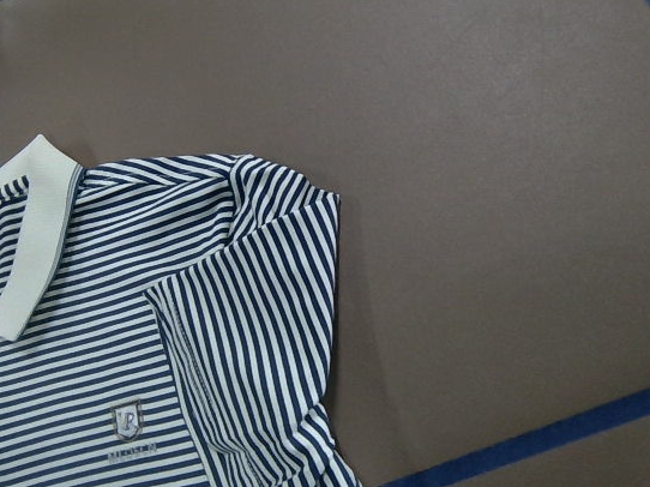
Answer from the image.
1. Which is farther from the spot the photo was taken from, the spot at (274, 280) or the spot at (643, 328)?
Farther: the spot at (274, 280)
2. How far back from the lens is the spot at (435, 199)? Round it.
Around 0.28 m.
3. Now find how far the spot at (84, 179) is from the spot at (457, 427). Round it.
Around 0.27 m, point to point.
